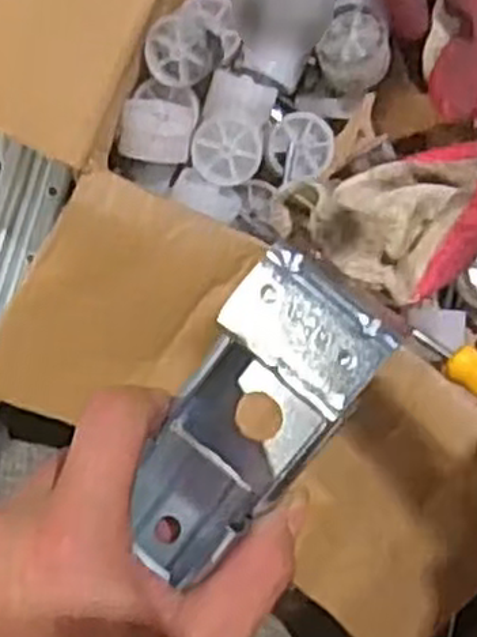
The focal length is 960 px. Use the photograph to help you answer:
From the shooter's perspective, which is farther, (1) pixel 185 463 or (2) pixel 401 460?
(2) pixel 401 460

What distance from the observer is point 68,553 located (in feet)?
0.842

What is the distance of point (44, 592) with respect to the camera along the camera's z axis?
255 mm

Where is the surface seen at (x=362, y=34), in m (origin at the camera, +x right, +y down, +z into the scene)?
(0.059, -0.136, 0.468)

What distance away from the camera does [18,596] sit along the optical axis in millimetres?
255

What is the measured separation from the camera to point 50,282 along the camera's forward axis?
1.397ft

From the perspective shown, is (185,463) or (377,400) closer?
(185,463)

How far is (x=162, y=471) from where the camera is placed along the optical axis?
32.4 cm

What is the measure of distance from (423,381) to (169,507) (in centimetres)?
15.5

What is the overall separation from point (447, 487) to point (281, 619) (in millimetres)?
157

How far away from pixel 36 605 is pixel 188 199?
26.7 cm

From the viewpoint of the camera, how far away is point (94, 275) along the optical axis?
42.8cm

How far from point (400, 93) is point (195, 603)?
0.339 m

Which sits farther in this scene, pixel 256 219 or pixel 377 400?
pixel 256 219

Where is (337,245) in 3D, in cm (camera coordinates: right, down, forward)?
(4.5, -3.3, 43.6)

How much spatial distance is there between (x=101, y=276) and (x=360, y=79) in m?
0.165

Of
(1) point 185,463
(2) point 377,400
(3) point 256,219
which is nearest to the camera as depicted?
(1) point 185,463

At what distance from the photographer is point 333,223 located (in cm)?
43.6

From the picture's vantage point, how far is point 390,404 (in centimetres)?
43.5

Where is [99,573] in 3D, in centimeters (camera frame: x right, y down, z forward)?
(-3.8, 6.9, 25.8)

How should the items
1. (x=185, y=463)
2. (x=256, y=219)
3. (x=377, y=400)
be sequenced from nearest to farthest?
1. (x=185, y=463)
2. (x=377, y=400)
3. (x=256, y=219)

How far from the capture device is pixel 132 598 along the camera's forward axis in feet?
0.857

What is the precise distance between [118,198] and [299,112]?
13.7 cm
